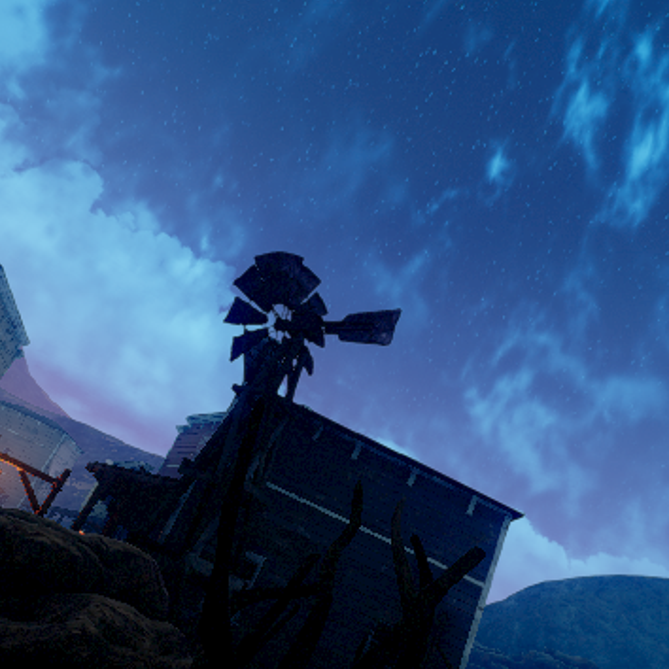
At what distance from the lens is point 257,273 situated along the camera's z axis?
1113cm

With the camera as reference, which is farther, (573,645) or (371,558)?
(573,645)

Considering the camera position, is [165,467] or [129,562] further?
[165,467]

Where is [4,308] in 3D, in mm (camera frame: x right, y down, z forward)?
(-20192, -1417, 37831)

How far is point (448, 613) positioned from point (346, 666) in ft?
9.42

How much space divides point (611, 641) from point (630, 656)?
8.95ft

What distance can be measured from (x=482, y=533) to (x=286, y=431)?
5.87 metres

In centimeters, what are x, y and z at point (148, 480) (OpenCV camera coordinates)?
(-449, 357, 1443)

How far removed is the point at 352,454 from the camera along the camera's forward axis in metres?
15.7

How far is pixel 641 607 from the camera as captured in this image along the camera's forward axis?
63.8 meters

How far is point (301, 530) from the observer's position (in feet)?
48.4

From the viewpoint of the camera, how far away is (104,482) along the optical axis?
46.7 ft

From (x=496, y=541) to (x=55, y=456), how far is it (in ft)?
191

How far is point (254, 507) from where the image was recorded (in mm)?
9792

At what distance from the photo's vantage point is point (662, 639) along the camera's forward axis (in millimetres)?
59292

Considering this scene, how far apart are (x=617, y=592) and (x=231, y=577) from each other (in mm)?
70740

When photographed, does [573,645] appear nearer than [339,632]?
No

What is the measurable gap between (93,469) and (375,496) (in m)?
7.01

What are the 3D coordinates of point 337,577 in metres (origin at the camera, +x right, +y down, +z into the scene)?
(0.07, 6.01, 14.42)

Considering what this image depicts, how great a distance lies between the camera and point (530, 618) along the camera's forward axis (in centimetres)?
6349

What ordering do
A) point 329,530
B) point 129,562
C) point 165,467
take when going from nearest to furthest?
1. point 129,562
2. point 329,530
3. point 165,467

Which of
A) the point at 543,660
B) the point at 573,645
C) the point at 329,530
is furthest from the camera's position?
the point at 573,645

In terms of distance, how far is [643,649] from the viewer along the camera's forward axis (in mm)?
57472
